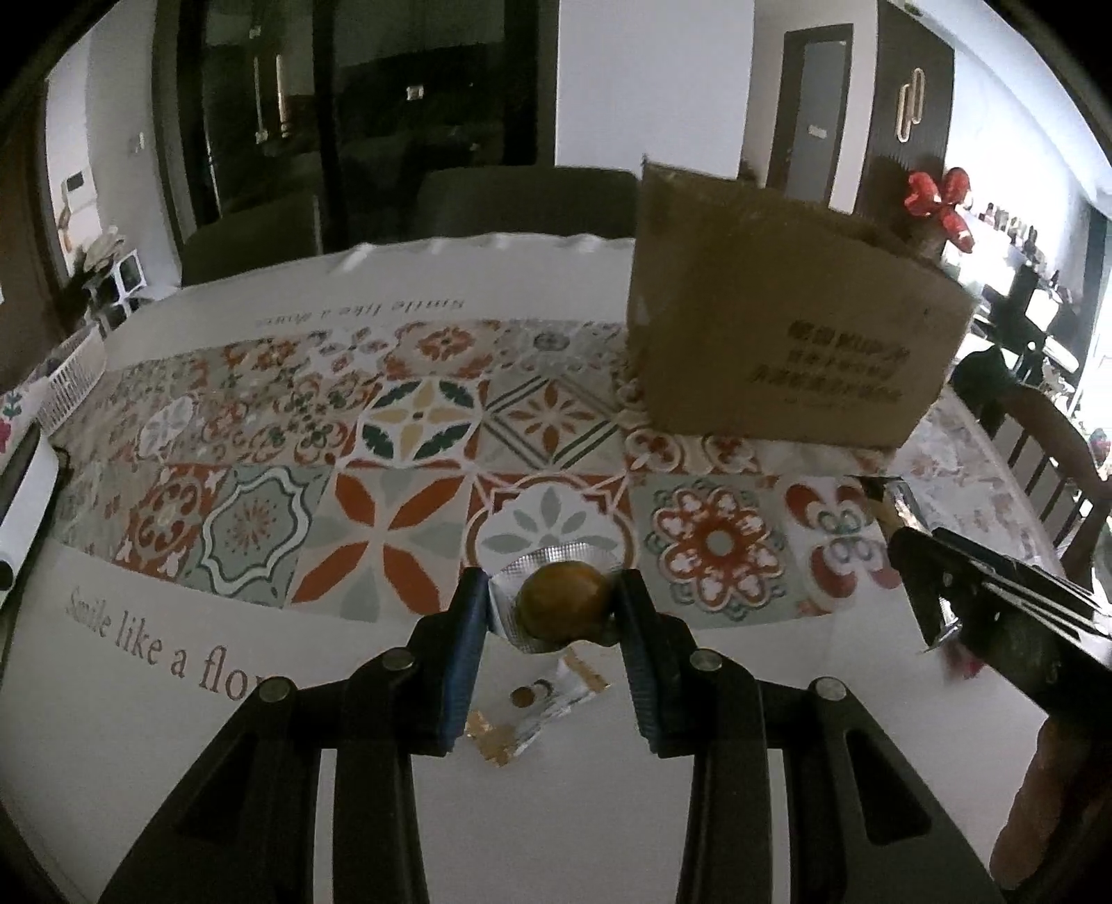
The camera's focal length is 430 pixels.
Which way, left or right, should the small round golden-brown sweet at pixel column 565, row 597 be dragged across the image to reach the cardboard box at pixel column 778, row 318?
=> Right.
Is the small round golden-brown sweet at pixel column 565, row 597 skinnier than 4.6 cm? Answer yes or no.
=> Yes.
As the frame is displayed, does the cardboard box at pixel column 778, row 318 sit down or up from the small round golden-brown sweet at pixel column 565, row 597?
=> Up.
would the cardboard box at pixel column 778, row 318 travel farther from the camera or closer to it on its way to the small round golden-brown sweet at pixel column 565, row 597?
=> Closer.
